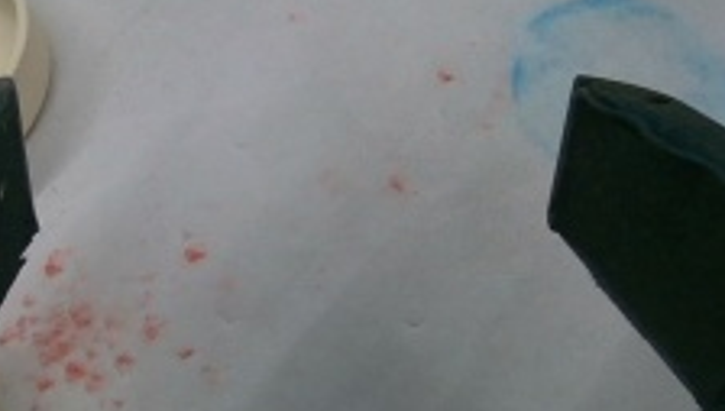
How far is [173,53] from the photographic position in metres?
0.17

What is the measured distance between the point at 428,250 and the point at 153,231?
0.06 metres

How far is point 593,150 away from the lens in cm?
9.6

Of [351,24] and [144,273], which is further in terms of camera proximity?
[351,24]

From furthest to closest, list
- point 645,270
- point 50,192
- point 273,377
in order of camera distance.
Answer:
point 50,192
point 273,377
point 645,270

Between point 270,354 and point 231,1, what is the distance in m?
0.09

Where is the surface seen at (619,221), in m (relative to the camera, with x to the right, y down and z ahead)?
(0.031, 0.002, 0.093)

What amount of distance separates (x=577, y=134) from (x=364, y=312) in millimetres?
59

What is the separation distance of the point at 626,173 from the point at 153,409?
0.10 meters

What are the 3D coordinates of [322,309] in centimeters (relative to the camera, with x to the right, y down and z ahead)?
(-0.9, 2.1, 14.2)

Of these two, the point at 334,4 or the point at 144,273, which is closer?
the point at 144,273

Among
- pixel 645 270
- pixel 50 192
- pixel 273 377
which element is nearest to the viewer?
pixel 645 270

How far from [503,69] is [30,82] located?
110 millimetres

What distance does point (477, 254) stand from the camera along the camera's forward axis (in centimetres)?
14.5

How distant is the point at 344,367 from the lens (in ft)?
0.45

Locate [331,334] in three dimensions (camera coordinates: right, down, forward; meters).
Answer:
(-0.007, 0.025, 0.140)

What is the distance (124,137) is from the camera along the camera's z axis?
0.16 metres

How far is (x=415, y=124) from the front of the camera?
0.519ft

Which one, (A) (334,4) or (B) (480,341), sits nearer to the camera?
(B) (480,341)

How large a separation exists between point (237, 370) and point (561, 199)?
70 mm

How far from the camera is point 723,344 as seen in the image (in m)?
0.08

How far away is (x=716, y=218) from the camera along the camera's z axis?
79 millimetres

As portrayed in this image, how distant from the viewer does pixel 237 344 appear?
140 mm
